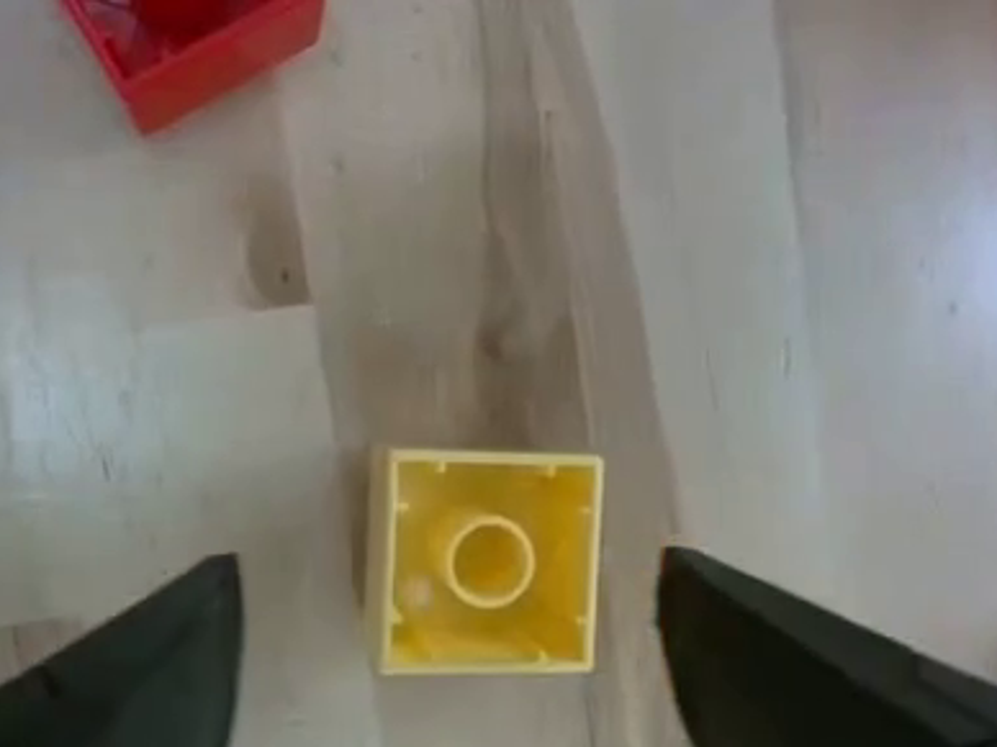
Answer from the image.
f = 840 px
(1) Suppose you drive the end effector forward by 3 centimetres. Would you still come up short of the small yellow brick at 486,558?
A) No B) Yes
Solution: A)
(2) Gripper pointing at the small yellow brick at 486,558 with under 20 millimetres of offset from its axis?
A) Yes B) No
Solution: A)
